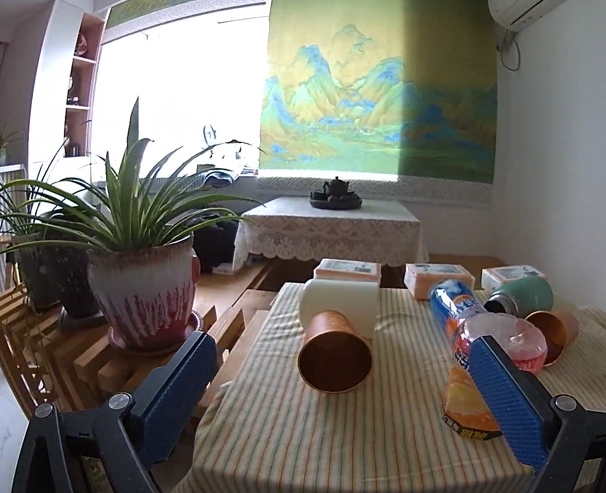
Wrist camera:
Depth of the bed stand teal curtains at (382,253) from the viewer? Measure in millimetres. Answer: I can't see the bed stand teal curtains here.
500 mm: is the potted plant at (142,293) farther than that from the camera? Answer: nope
